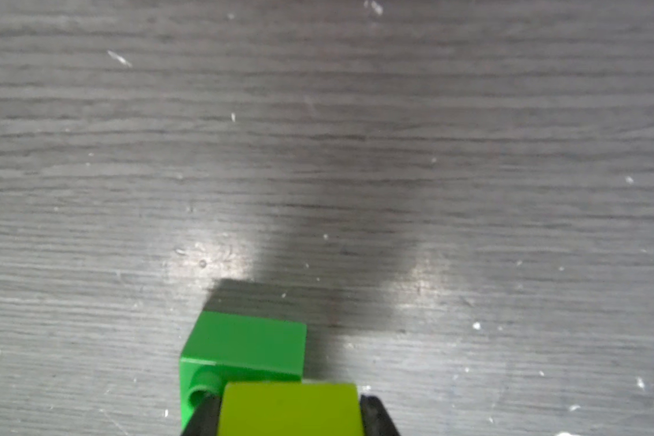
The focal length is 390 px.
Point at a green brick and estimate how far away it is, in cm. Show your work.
Pixel: (245, 346)
Edges: (179, 366), (302, 376)
Size in the image = sqrt((302 - 179)**2 + (376 - 366)**2) = 123 px
Actual size ~ 3.1 cm
Depth = focal length * actual size / size in the image = 390 * 3.1 / 123 = 9.8 cm
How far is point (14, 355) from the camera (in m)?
0.13
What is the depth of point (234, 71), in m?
0.09
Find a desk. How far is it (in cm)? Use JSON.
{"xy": [6, 144], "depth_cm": 10.4}
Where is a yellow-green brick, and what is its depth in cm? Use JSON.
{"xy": [288, 430], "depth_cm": 7.9}
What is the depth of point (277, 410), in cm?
8.4
